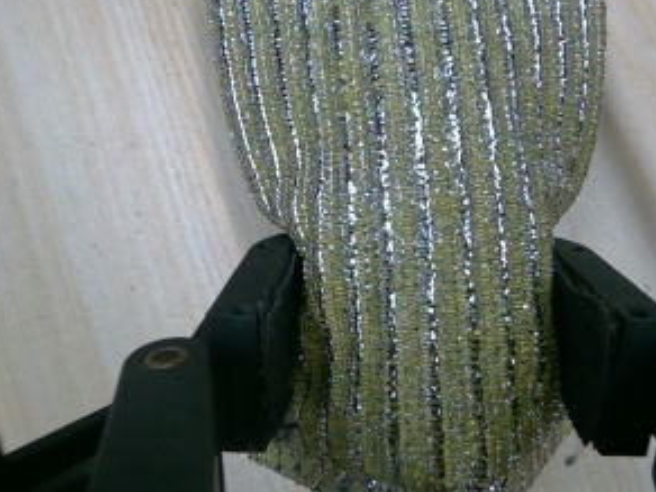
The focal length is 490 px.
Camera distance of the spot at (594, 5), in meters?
0.081 meters
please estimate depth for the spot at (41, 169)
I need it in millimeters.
133 millimeters
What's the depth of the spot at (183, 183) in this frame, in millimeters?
129 millimeters
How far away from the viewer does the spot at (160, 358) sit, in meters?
0.069 meters
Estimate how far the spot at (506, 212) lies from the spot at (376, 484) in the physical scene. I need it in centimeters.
5.1 centimeters
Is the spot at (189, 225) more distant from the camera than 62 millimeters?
yes
